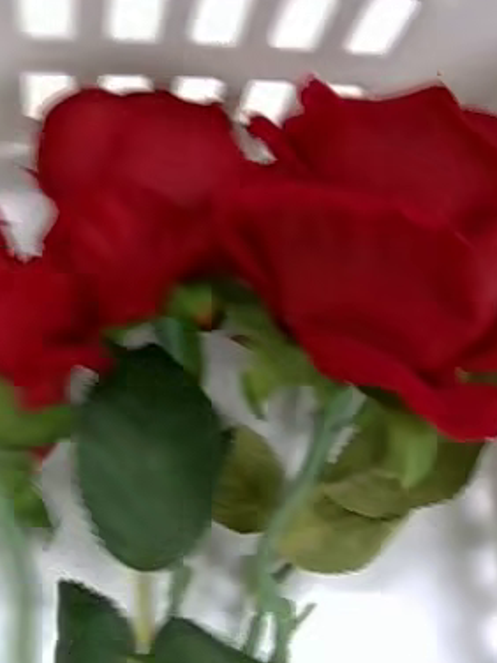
<question>Give me the range from the camera to point (341, 44). (in m)</question>
<answer>0.229</answer>
<question>What's the depth of point (474, 81) in this frame? (in m)</question>
<answer>0.252</answer>
<question>distance from camera to point (455, 526)? (in m)</question>
<answer>0.262</answer>
<question>Give an estimate of the distance between point (409, 83) and point (341, 44). (in m)</question>
<answer>0.033</answer>
<question>Does point (217, 346) fall at a range of less than 0.45 m from the camera?</question>
<answer>Yes.</answer>
